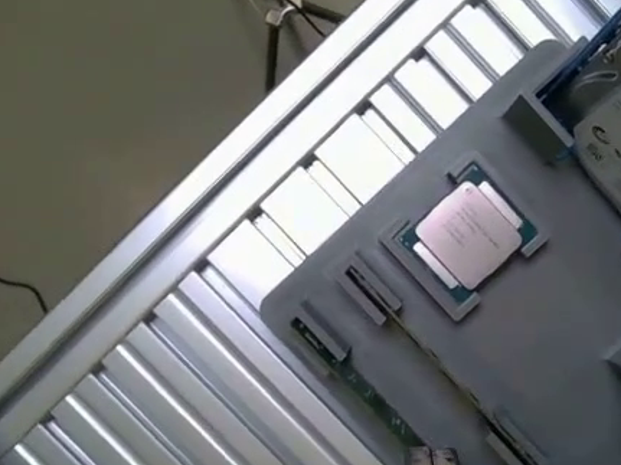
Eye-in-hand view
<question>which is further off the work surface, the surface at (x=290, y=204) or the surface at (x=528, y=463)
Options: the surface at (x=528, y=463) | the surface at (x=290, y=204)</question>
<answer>the surface at (x=528, y=463)</answer>
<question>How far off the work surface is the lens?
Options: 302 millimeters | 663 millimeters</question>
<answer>302 millimeters</answer>
